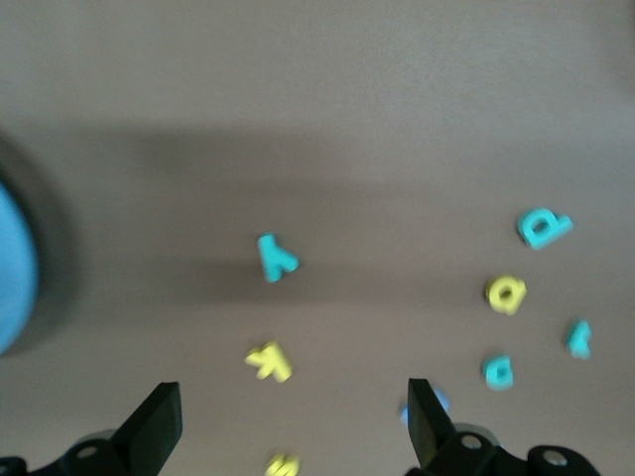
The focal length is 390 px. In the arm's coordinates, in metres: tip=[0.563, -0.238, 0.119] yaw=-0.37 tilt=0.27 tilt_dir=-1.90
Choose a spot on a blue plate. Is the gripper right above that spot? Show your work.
Blue plate: pixel (18, 253)
Where the gripper would land: (303, 267)
Gap right in the picture ≈ -0.196 m
Gap up in the picture ≈ 0.022 m
Picture right, in the arm's axes = (cos(yaw), sin(yaw)) = (cos(-0.37), sin(-0.37)) = (0.932, -0.362)
Picture up, in the arm's axes = (-sin(yaw), cos(yaw)) = (0.362, 0.932)
Move = gap right × picture right + gap up × picture up = -0.196 × (0.932, -0.362) + 0.022 × (0.362, 0.932) = (-0.175, 0.091) m
New position = tip + move = (0.563, -0.238) + (-0.175, 0.091) = (0.388, -0.147) m
Distance to move = √((-0.175)² + 0.091²) = 0.197 m
Lined up (within 0.02 m)? 0.197 ≥ 0.02, so no
